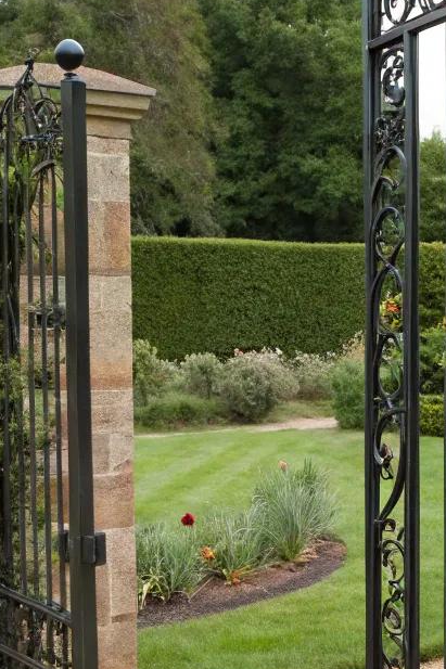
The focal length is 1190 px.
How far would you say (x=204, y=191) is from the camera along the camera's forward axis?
28.6 m

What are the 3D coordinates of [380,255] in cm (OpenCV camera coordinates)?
(42, -21, 318)

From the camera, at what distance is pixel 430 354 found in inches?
479

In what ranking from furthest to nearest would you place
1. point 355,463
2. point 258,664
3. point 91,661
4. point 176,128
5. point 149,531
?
point 176,128 > point 355,463 > point 149,531 > point 258,664 > point 91,661

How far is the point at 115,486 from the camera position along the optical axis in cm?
473

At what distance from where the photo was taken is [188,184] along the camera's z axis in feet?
91.9

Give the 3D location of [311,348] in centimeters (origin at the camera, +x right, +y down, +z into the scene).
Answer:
(155, 25, 2063)

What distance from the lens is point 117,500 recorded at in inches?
187

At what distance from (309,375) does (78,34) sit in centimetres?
1118

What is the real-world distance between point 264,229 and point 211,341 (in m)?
12.5

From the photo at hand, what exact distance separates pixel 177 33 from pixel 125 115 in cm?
2402

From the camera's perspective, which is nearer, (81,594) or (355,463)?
(81,594)

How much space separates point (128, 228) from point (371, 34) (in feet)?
5.46

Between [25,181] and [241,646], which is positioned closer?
[25,181]

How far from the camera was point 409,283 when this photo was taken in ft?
9.92

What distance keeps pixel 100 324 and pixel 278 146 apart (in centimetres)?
2769

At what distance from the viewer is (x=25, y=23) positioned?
86.8 ft

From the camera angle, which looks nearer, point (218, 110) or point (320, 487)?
point (320, 487)

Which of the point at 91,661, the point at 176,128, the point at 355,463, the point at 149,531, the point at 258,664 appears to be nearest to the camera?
the point at 91,661

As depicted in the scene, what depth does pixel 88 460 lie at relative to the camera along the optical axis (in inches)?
155

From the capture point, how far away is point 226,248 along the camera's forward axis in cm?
1997

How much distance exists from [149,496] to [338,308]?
1096 cm

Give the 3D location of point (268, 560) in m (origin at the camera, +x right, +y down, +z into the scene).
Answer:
(0.31, 1.54, 8.05)
